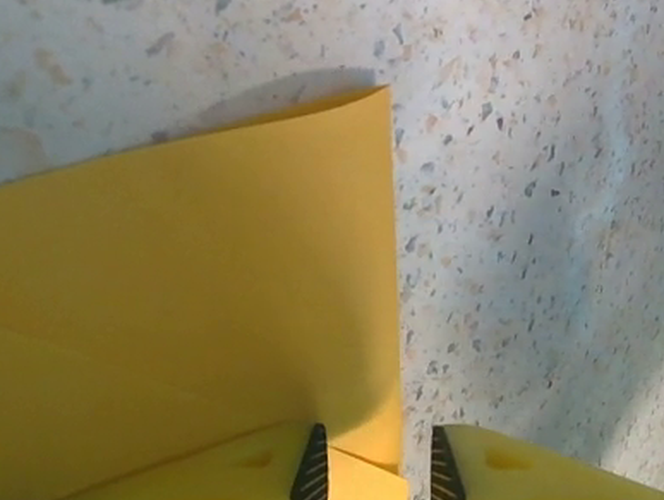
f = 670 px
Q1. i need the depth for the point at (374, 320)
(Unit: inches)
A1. roughly 4.0 inches

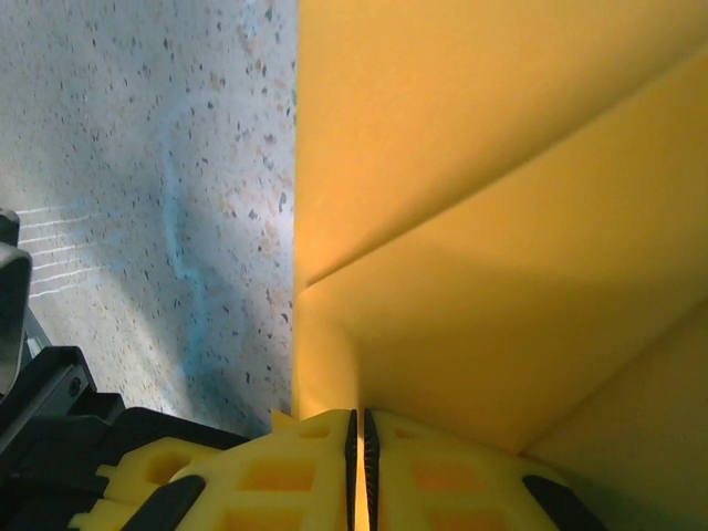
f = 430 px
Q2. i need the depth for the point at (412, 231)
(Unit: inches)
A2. roughly 2.8 inches

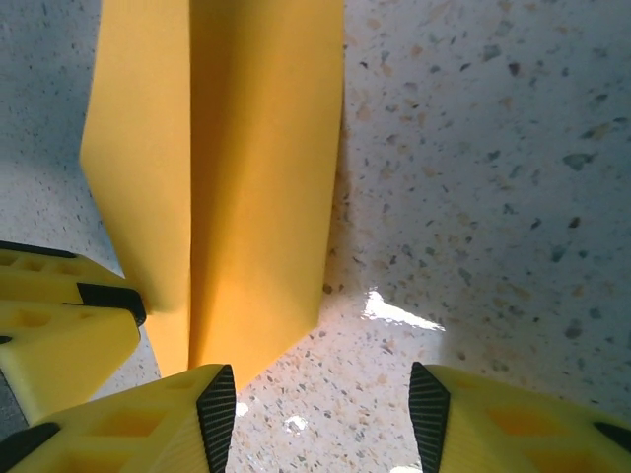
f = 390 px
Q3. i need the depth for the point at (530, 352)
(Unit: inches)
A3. roughly 3.3 inches

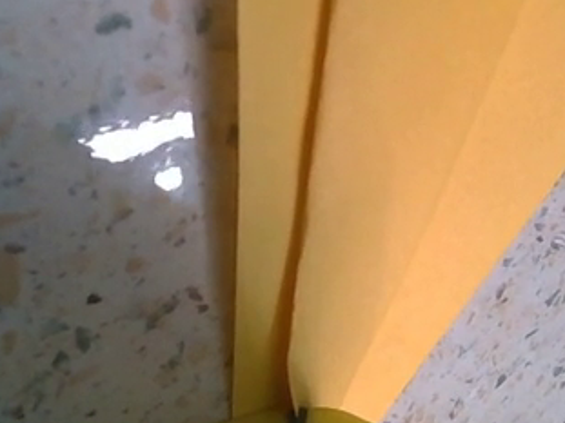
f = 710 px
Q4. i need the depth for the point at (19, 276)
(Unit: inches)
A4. roughly 2.4 inches

